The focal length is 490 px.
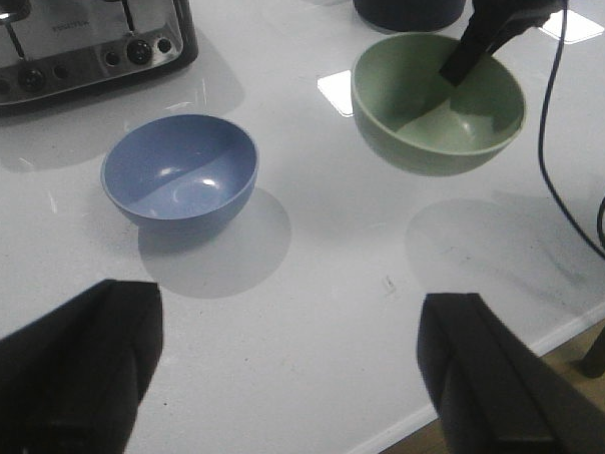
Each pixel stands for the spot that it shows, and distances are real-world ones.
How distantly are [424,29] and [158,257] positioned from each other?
486 millimetres

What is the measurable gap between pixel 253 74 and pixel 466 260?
352 millimetres

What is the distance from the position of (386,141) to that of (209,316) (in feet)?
0.64

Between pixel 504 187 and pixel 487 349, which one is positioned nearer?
pixel 487 349

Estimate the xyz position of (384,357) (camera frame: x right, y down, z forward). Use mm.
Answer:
(61, 98, 375)

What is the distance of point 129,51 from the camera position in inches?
21.66

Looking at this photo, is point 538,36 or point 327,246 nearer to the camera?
point 327,246

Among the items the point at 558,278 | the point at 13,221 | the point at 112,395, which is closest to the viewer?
the point at 112,395

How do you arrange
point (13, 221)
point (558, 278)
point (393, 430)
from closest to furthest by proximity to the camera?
point (393, 430) < point (558, 278) < point (13, 221)

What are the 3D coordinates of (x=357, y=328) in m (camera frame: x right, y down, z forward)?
(0.043, 0.079, 0.390)

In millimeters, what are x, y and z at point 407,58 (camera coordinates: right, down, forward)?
(86, -139, 403)

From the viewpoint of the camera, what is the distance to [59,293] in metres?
0.41

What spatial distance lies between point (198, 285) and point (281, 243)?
0.268ft

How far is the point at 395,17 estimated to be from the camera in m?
0.67

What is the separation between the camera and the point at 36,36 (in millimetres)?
497

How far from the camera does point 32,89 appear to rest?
52.2 centimetres

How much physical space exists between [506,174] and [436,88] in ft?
0.46

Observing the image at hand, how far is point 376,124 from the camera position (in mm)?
345

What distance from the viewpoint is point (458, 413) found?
3.40 inches

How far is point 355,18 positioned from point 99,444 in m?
0.72

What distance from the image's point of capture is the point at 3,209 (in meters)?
0.47

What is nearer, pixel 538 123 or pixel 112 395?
pixel 112 395

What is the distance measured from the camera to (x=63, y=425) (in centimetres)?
6.9
